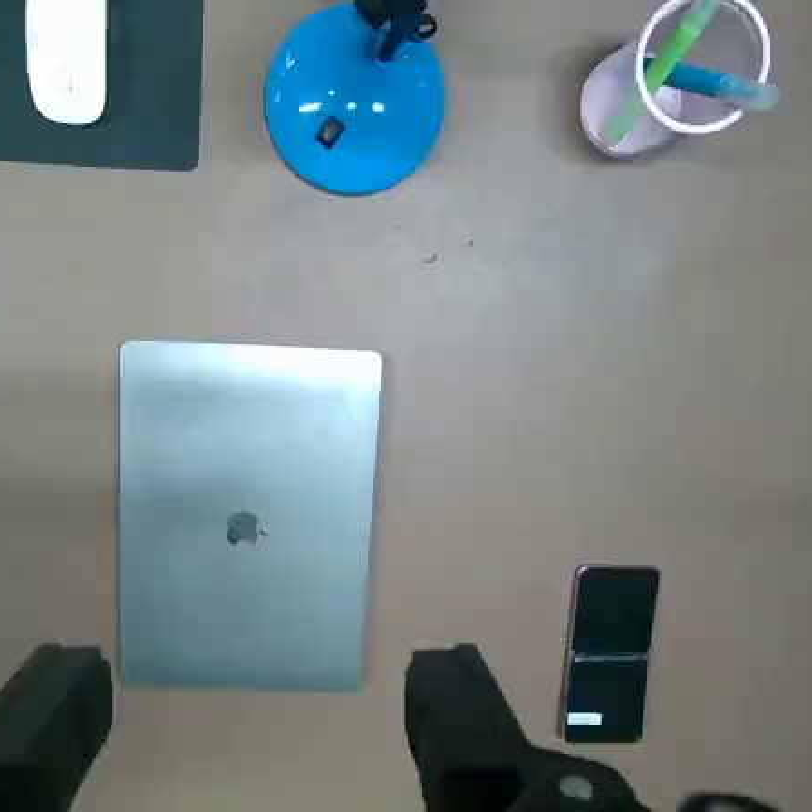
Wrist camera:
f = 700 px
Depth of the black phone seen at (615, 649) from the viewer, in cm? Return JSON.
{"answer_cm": 62.5}
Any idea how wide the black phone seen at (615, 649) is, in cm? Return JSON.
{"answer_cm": 7.5}
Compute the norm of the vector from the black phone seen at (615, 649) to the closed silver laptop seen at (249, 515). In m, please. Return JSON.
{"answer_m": 0.350}
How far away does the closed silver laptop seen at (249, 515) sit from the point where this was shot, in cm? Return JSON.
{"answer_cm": 59.7}
